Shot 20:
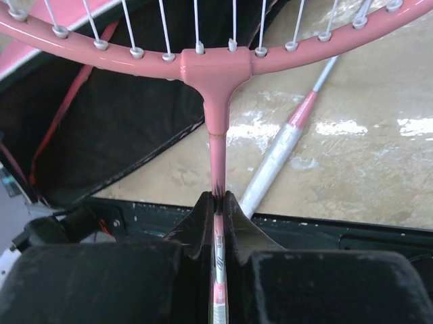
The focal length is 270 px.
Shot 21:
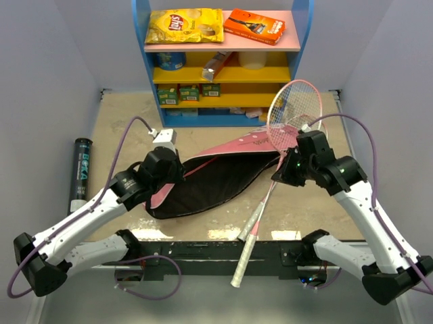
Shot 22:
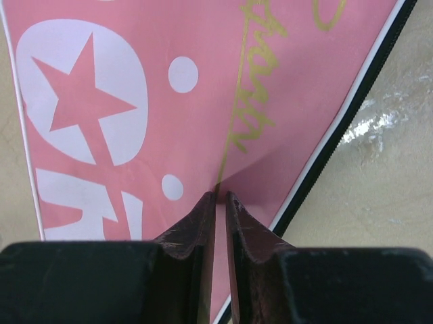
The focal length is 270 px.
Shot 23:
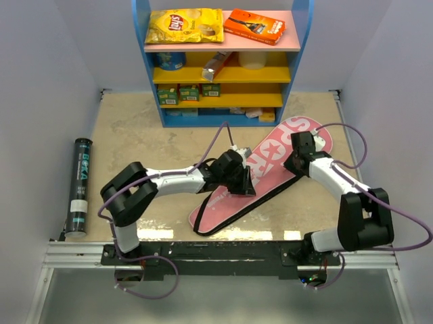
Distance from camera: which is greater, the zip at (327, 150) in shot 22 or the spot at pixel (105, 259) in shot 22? the zip at (327, 150) in shot 22
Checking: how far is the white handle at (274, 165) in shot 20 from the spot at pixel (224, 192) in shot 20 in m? 0.215 m
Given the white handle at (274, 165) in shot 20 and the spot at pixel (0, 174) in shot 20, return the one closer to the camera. the white handle at (274, 165) in shot 20
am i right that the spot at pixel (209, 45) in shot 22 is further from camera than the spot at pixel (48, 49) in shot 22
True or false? false
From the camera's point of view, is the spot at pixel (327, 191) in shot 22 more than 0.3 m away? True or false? false
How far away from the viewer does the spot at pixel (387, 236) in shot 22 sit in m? 0.185 m
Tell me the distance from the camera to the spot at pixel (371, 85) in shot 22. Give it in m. 0.147 m
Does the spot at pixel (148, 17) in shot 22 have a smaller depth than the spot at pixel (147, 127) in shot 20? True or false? true
